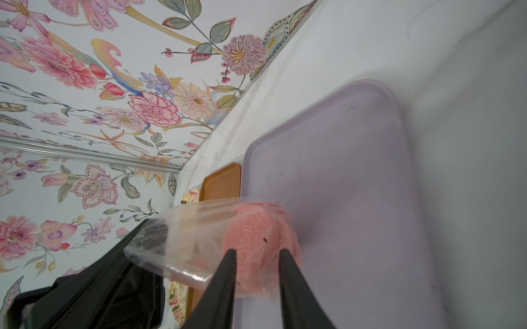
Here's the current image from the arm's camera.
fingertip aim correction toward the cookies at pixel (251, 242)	0.4 cm left / 0.2 cm up
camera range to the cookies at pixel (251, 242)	10.3 cm
